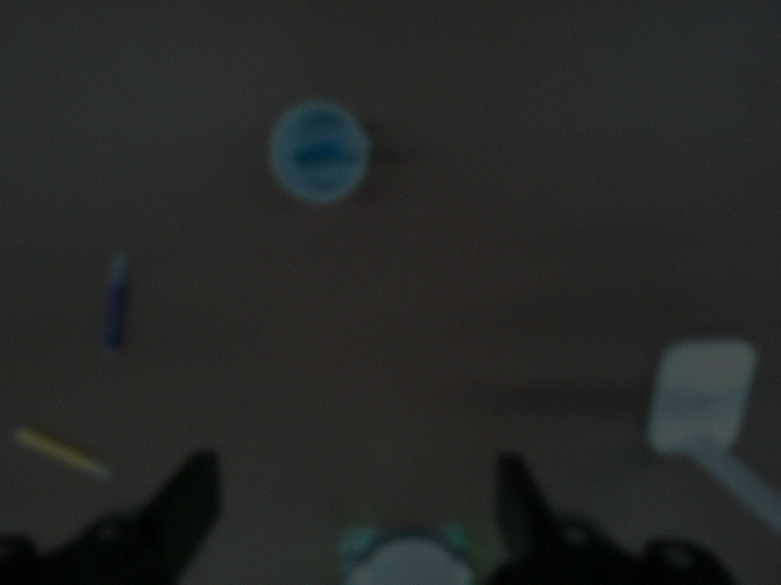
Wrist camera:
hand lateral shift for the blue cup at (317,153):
6.7 centimeters left
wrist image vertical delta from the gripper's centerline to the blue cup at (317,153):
17.0 centimeters up
